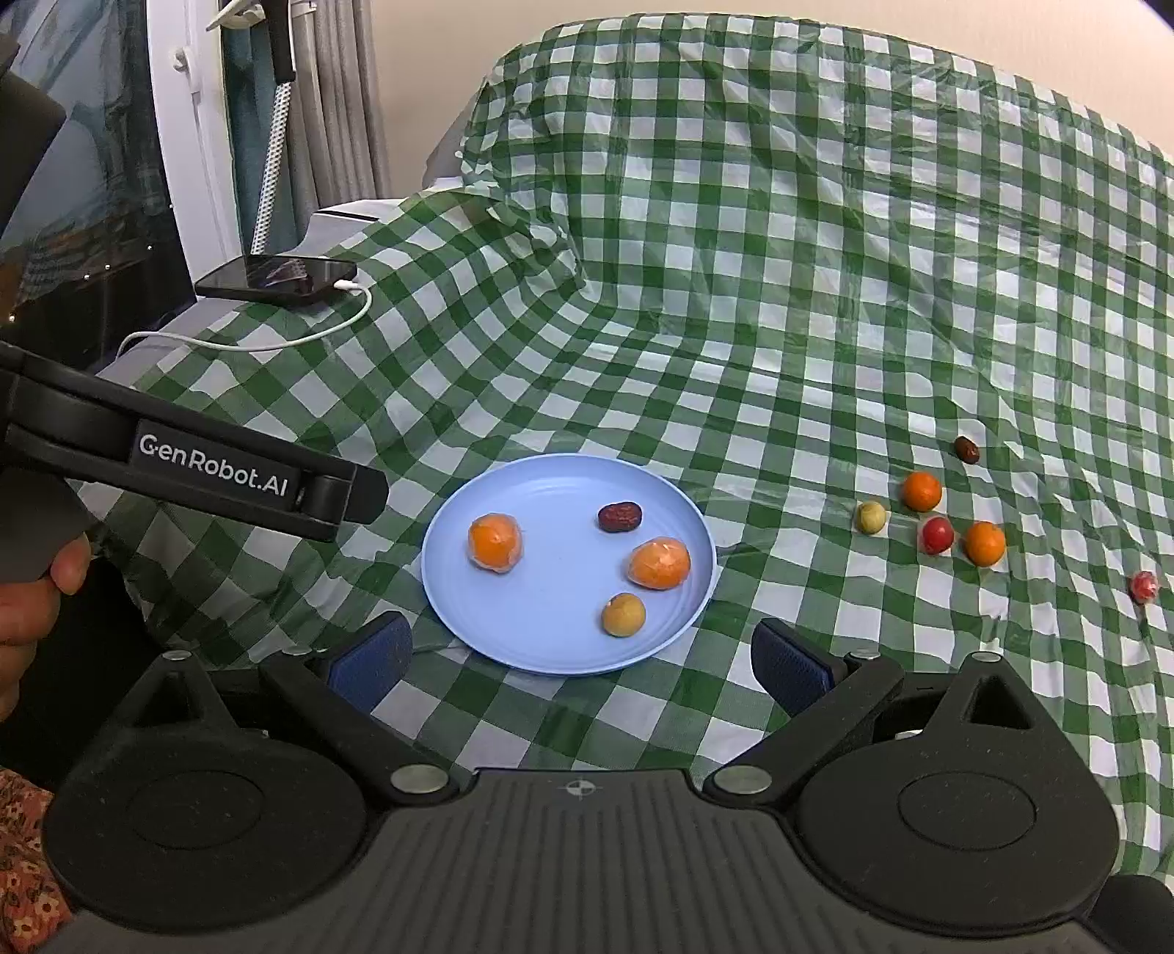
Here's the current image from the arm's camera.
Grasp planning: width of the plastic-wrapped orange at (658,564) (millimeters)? 41 mm.
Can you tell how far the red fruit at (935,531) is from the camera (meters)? 0.370 m.
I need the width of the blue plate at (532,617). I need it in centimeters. 19.7 cm.
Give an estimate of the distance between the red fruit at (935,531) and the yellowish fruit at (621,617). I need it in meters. 0.264 m.
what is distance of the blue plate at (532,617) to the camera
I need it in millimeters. 346 mm.
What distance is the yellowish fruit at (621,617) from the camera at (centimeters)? 32.7 cm.
